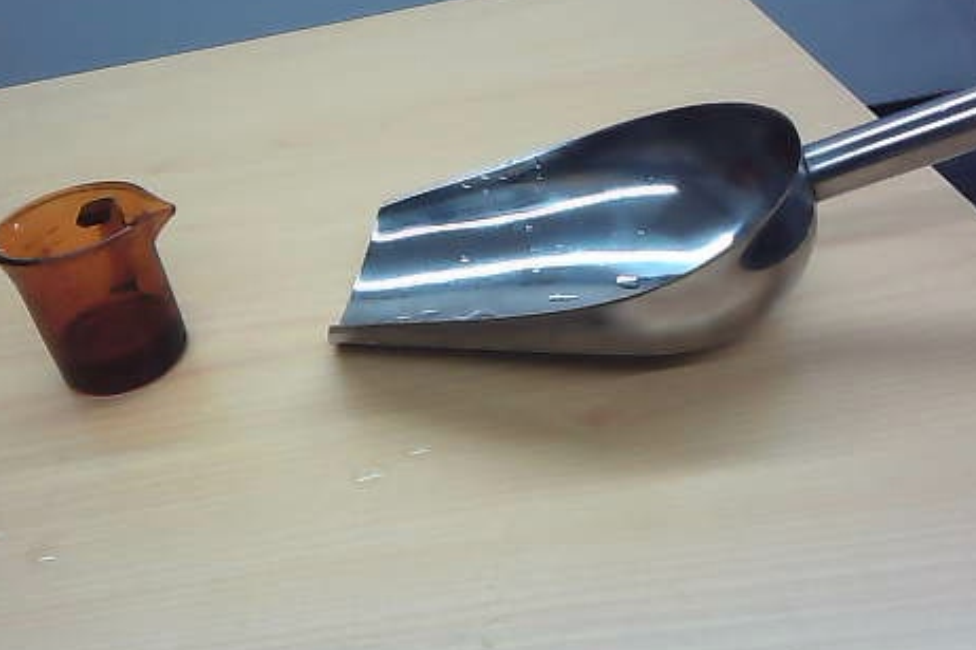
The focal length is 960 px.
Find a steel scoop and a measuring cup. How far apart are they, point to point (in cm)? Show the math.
Steel scoop: pixel (649, 235), depth ≈ 33.6 cm
Measuring cup: pixel (77, 252), depth ≈ 32.4 cm
Difference across the image ≈ 19.6 cm
Depth difference = 33.6 - 32.4 = 1.2 cm
Straight-line distance = √(difference across the image² + depth difference²) = √(19.6² + 1.2²) = 19.6 cm
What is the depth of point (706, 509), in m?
0.268
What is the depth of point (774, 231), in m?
0.282
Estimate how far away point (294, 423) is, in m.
0.330
